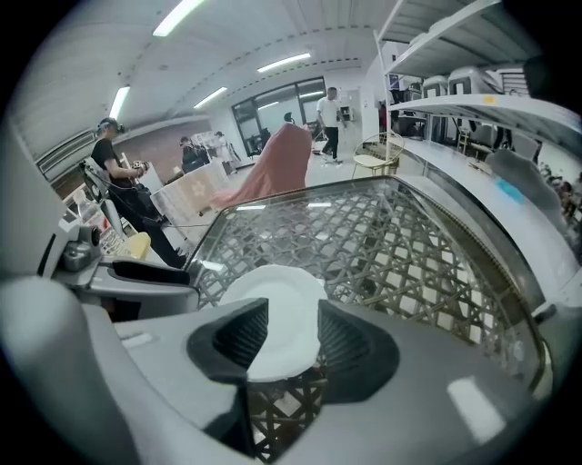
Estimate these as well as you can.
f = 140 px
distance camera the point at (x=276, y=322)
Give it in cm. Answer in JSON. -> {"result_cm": 13.7}
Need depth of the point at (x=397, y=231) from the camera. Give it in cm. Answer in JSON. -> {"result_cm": 23.2}
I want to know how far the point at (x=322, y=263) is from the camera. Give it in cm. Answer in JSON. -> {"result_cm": 22.3}
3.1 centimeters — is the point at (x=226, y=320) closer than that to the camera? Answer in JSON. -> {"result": false}
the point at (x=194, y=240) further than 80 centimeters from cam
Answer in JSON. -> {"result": true}
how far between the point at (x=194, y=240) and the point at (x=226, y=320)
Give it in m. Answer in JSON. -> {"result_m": 1.975}
